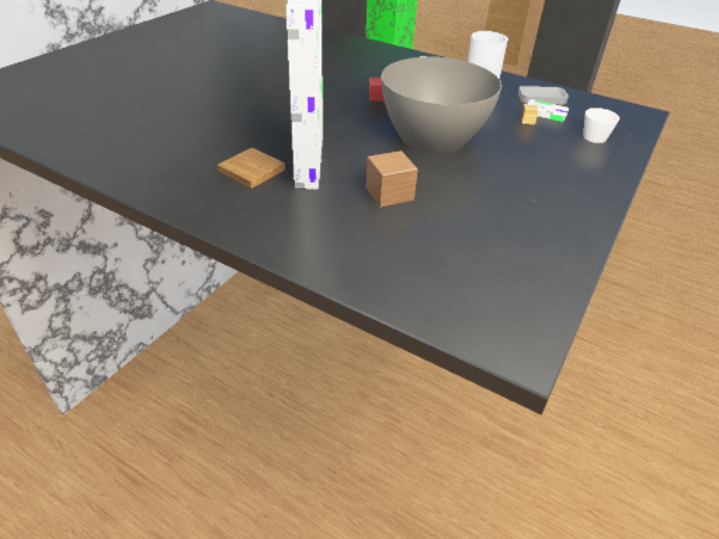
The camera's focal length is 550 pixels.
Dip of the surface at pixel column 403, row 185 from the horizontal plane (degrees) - 90°
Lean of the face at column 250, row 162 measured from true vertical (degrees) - 90°
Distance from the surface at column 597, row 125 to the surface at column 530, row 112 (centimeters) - 11.7 centimetres
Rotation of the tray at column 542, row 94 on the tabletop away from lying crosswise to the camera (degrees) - 0°
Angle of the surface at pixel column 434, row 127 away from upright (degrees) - 19°
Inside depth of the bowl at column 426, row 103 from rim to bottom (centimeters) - 9.7 centimetres
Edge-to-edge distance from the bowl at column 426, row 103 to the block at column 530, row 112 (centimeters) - 9.8 centimetres
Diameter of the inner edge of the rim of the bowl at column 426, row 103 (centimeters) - 18.7 centimetres
